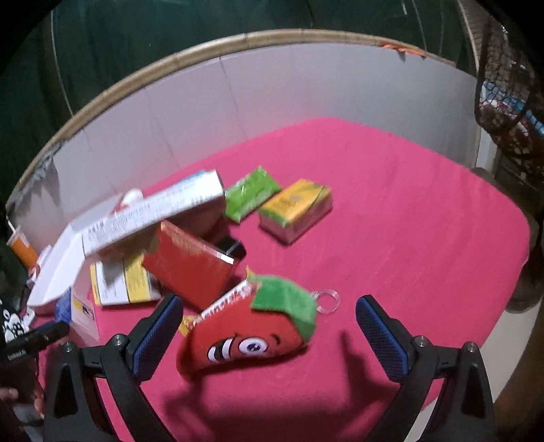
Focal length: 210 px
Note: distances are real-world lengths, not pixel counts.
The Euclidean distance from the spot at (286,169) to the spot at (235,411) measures 33.8 cm.
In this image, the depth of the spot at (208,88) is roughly 40.3 cm.
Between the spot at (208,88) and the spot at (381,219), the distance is 47.3 cm.
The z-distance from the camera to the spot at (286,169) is 34.2 cm.
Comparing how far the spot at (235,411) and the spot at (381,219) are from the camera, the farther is the spot at (381,219).
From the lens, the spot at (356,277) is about 16.9 cm away.
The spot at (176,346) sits 15.9 cm from the camera.
